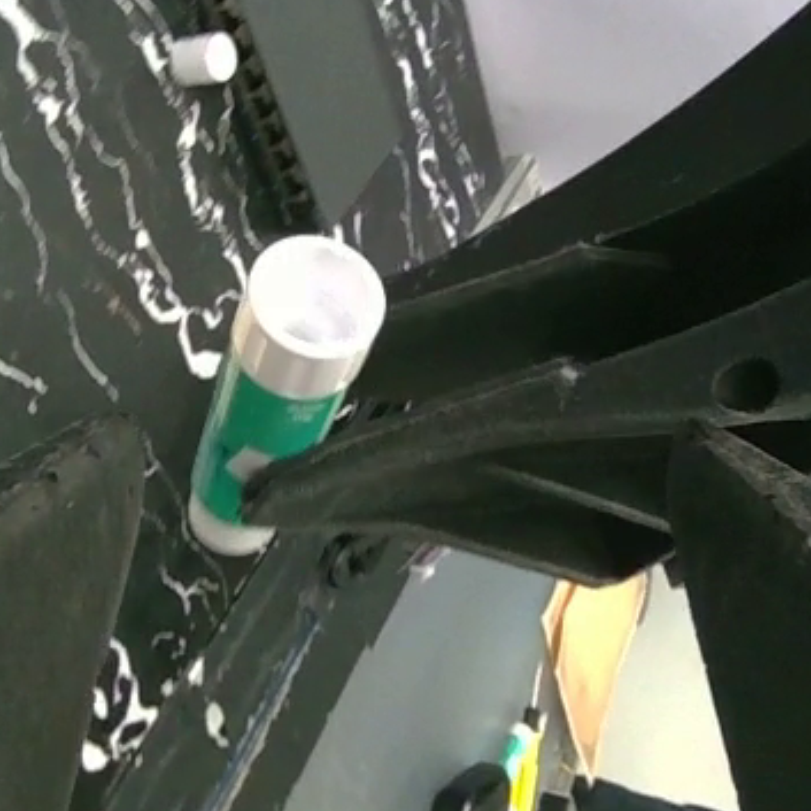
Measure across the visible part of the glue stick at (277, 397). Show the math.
True span: about 1.8 cm
Edges: (222, 369), (329, 423)
Span in pixels = sqrt((329 - 222)^2 + (423 - 369)^2) = 120 px
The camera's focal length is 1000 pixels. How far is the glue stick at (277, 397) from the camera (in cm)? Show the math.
Distance from the camera = focal length * true span / span in pixels = 1000 * 1.8 / 120 = 15.0 cm
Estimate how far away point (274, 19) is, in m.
0.463
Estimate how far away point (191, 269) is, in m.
0.450
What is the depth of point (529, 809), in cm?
82.1
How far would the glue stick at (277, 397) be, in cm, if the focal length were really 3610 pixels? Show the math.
Distance from the camera = focal length * true span / span in pixels = 3610 * 1.8 / 120 = 54.1 cm
